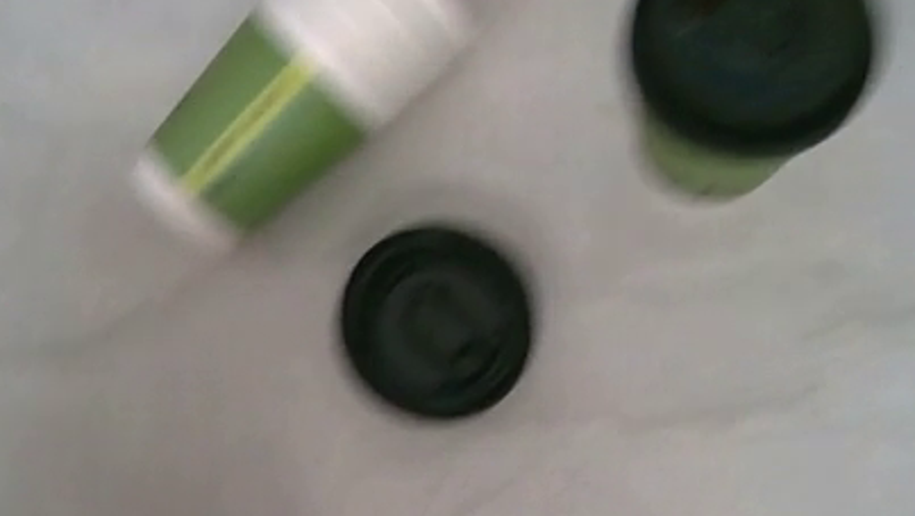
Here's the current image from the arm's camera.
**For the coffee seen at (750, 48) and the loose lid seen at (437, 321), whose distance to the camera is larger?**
The loose lid

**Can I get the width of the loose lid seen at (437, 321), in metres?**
Around 0.089 metres

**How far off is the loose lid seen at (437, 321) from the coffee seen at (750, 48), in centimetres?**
Around 17.6 centimetres

